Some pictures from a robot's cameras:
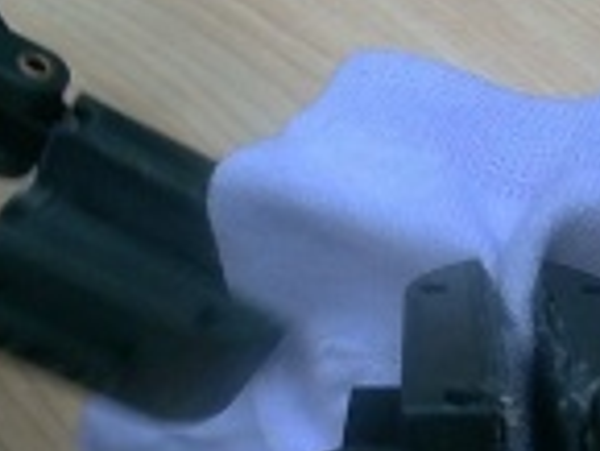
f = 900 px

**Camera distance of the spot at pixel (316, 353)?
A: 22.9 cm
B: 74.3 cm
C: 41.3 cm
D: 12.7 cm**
D

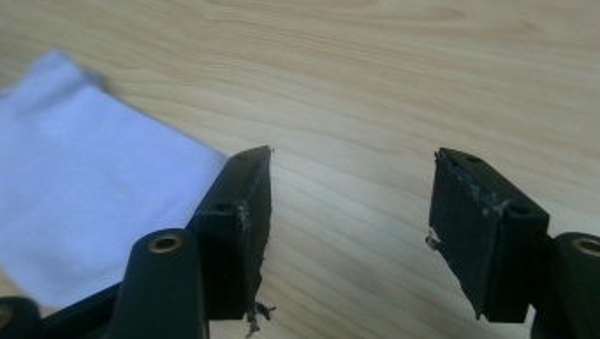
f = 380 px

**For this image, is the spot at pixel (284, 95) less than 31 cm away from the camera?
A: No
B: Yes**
B

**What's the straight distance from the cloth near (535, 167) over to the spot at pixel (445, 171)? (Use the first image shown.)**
1.1 cm

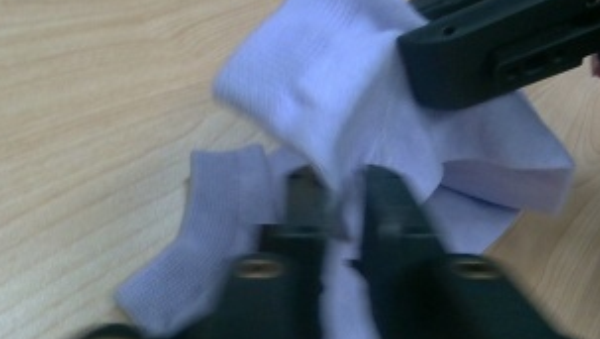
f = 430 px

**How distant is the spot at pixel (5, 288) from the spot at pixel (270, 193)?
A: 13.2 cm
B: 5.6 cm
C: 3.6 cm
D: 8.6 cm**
D

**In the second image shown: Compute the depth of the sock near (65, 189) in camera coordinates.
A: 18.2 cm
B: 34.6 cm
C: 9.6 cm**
A

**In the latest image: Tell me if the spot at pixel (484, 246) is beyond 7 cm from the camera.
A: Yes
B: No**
A

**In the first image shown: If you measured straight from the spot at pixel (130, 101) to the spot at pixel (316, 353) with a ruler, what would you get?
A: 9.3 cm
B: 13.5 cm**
B

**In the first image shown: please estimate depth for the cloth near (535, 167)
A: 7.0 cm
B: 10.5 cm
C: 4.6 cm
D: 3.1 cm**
B

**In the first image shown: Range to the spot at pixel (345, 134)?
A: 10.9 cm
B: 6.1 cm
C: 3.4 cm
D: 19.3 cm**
A

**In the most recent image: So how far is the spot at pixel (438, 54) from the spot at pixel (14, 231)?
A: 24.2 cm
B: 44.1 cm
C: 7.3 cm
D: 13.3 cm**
D

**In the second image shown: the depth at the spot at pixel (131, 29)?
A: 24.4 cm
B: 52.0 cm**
A

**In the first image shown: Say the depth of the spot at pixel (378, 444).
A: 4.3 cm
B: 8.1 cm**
B

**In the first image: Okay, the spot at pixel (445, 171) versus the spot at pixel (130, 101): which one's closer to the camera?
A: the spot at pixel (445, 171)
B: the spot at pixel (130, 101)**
A

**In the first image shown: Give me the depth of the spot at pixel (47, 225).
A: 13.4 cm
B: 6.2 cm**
A

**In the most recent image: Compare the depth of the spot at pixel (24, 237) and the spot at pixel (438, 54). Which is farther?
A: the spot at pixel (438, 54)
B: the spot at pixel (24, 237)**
B

